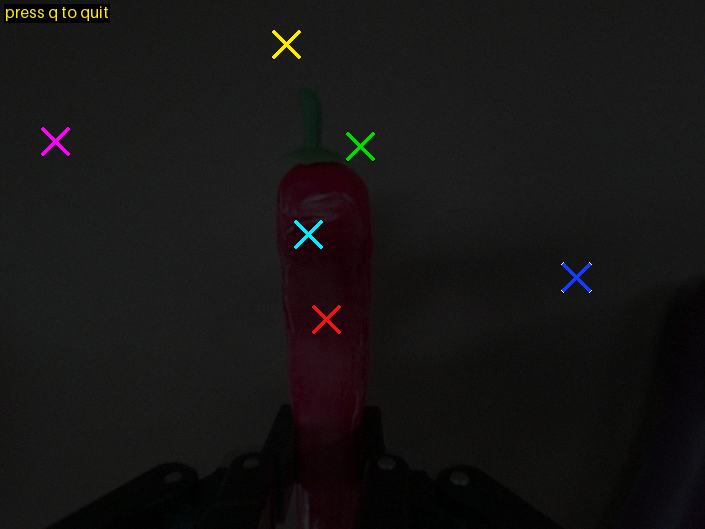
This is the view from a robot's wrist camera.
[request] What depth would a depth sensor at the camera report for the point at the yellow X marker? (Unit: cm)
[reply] 20.2 centimetres.
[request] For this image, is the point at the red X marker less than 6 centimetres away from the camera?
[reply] no
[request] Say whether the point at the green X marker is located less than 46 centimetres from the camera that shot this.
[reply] yes
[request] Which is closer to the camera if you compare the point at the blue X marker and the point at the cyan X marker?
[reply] Going with the point at the cyan X marker.
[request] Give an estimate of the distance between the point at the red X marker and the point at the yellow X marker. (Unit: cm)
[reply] 14.5 centimetres
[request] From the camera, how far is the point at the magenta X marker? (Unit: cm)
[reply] I'd estimate 21.8 centimetres.
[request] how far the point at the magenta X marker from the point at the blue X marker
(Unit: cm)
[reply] 26.9 centimetres
